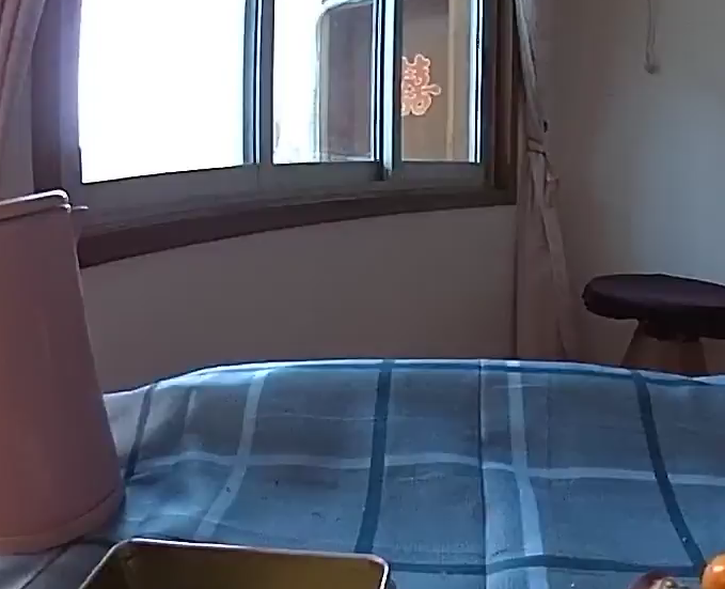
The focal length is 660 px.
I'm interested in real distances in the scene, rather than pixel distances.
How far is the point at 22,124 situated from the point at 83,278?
0.318 metres

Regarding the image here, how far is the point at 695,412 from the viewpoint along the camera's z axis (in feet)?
1.500

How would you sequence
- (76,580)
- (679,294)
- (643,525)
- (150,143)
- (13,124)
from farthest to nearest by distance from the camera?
(679,294) > (150,143) > (13,124) > (643,525) > (76,580)

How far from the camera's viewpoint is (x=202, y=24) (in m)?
1.431

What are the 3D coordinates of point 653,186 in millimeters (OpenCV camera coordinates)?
(1130, -473, 2409)

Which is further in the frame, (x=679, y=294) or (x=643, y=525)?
(x=679, y=294)

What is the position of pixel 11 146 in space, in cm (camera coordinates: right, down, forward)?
(-61.4, -28.4, 100.7)

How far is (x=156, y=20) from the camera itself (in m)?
1.330

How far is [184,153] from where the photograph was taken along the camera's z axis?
4.769ft

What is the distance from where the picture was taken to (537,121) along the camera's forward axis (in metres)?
2.395

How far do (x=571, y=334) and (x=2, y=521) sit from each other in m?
2.382

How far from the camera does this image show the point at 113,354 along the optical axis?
4.034 ft

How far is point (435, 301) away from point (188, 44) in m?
1.148

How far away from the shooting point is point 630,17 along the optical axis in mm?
2349

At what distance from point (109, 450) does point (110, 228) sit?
2.791 feet

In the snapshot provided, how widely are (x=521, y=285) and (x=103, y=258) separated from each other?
172.3 cm

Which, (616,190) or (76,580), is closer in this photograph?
(76,580)

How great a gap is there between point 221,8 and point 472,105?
1150 mm

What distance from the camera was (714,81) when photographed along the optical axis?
2.191m

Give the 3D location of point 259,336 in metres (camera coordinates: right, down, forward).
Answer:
(-0.243, 0.093, 1.541)

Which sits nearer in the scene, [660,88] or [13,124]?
[13,124]

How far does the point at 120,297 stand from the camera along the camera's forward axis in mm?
1234

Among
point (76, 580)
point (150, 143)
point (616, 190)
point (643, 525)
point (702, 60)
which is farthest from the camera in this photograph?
point (616, 190)
